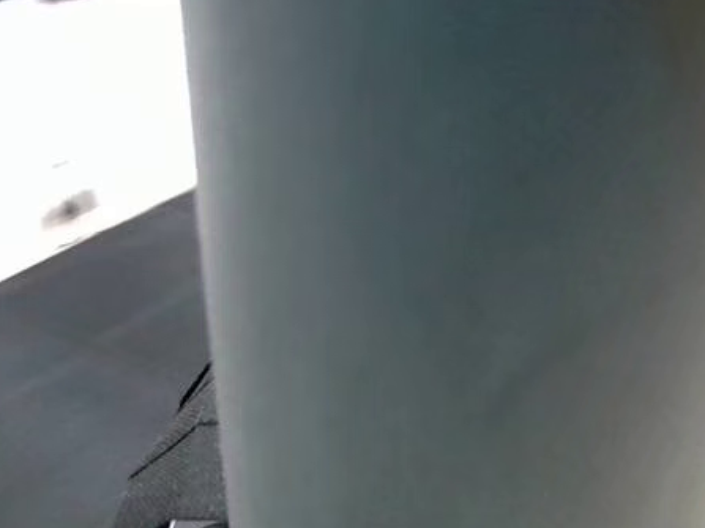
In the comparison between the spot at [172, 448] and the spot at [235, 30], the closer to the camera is the spot at [235, 30].
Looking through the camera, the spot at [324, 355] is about 2 inches away.
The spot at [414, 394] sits 2 inches from the camera.
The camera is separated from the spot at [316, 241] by 2 inches.
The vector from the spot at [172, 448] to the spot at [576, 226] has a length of 2 inches.
